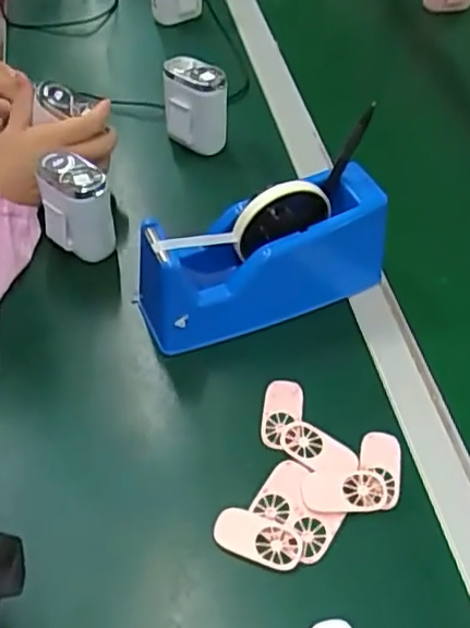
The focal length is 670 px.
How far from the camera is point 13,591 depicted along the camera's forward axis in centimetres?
32.1

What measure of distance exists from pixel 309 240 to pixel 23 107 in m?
0.307

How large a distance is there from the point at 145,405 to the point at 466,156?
2.394ft

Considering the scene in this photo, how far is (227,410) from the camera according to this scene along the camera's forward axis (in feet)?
1.795

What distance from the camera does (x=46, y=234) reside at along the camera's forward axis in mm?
593

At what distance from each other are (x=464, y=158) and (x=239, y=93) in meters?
0.417

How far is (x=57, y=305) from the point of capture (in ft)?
1.977

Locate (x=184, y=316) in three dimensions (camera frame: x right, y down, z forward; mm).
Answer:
(-38, 2, 514)

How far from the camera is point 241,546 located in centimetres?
44.1

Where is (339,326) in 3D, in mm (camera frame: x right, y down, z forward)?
(91, 10, 579)

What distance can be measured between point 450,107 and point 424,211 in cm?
16.5

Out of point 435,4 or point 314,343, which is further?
point 435,4

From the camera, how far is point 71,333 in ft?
1.936

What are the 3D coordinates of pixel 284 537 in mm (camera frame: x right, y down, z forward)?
(33, 148, 447)

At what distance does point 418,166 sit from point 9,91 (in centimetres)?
65.7

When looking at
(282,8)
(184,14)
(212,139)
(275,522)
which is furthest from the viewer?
(282,8)

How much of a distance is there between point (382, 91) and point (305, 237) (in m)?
0.596

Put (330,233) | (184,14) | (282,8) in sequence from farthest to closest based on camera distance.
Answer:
(282,8)
(184,14)
(330,233)

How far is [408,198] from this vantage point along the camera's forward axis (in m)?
1.077

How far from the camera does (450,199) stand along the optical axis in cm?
105.5

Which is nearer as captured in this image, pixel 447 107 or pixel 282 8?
pixel 447 107

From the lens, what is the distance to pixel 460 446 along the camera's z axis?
494mm

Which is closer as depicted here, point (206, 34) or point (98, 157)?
point (98, 157)
